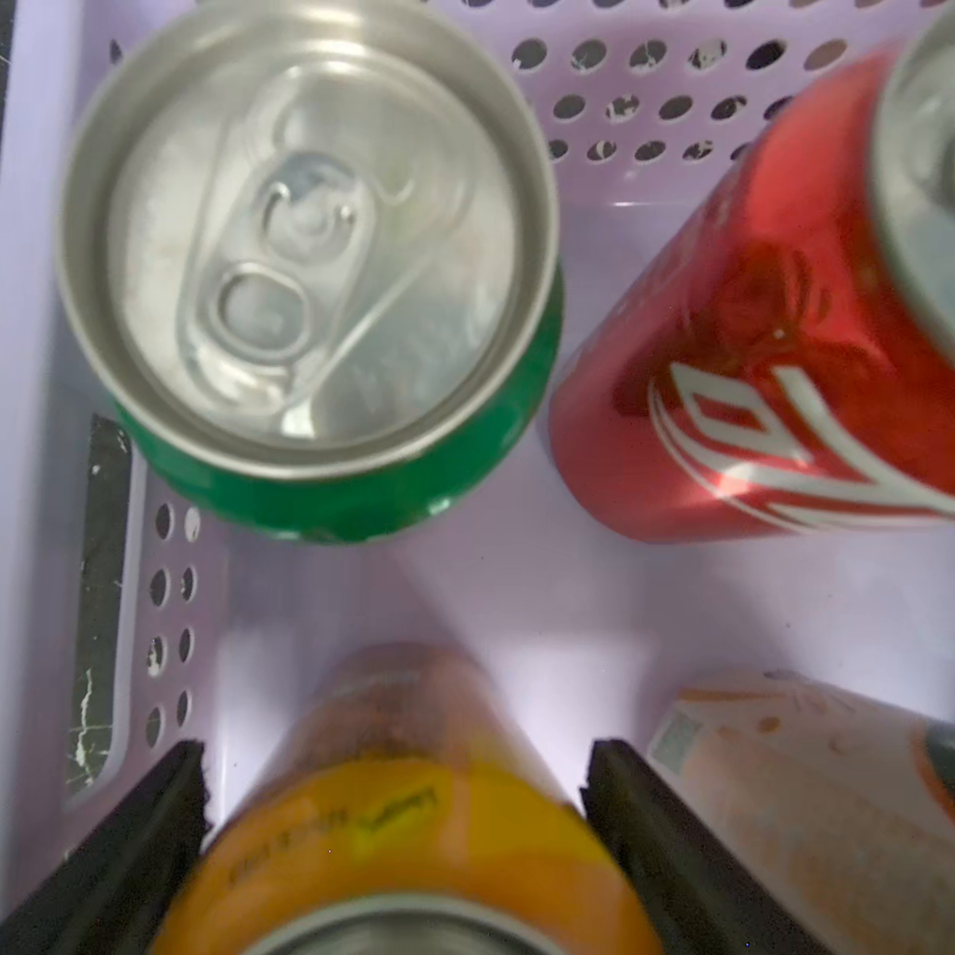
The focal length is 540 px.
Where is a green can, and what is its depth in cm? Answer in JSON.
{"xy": [311, 286], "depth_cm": 5.8}
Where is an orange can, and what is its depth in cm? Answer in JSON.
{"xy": [407, 793], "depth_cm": 6.9}
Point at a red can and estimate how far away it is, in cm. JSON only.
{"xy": [894, 343], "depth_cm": 5.9}
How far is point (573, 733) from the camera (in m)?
0.158
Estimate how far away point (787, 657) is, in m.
0.161
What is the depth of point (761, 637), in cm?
16.2
